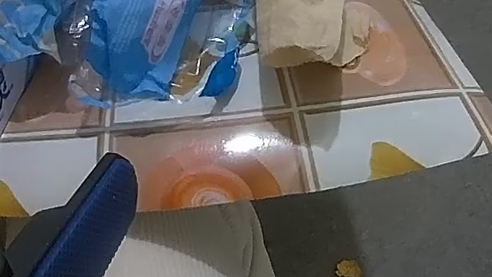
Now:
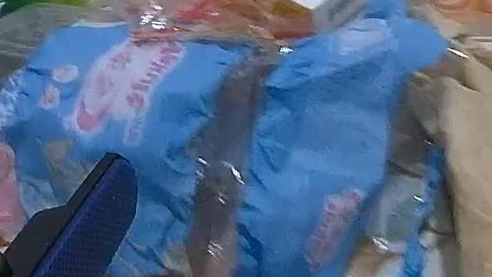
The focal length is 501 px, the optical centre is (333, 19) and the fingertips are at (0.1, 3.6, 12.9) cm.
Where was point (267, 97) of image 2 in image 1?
out of view
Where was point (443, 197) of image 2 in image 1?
[254, 4]
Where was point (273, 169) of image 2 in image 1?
out of view
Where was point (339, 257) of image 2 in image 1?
[172, 51]
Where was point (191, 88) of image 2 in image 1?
out of view
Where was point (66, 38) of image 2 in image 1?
out of view
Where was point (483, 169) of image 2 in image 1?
out of view
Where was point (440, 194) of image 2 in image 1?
[253, 6]
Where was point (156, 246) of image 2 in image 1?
[33, 33]
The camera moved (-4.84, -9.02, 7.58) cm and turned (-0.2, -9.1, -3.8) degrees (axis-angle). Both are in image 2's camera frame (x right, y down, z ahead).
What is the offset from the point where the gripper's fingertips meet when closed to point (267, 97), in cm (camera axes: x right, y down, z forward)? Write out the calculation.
Match in image 1: out of view, so can't triangulate
Estimated depth: about 20.5 cm
Right of the camera = (x - centre x) * depth / focal length = (267 - 333) * 20.5 / 501 = -2.7 cm
Down from the camera = (y - centre y) * depth / focal length = (97 - 19) * 20.5 / 501 = 3.2 cm
Offset = (right, down, depth) - fingertips = (-2.7, 3.2, 20.5) - (0.1, 3.6, 12.9) = (-2.8, -0.4, 7.6) cm
Between the fingers? no
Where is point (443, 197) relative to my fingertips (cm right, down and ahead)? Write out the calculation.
Match in image 1: (254, 4)
Lens distortion: noticeable, but triangulation still works here
Without the rotation = (254, 4) rotated by (0.2, 9.1, 3.8) degrees = (335, 0)
Parallax in y = 0 - 197 = -197 px
Pixels from centre = 0 - 19 = -19 px
Depth = (focal length * move down - pixels from centre * move ahead) / parallax = (501 * (-9.02) - (-19) * 7.58) / (-197) = (-4519.02 - (-144.02)) / (-197) = -4375 / (-197) = 22.2 cm
Right of the camera: about 5.2 cm
Down from the camera: about 8.4 cm
Offset = (right, down, depth) - fingertips = (5.2, 8.4, 22.2) - (0.1, 3.6, 12.9) = (5.1, 4.8, 9.3) cm
Between the fingers? no
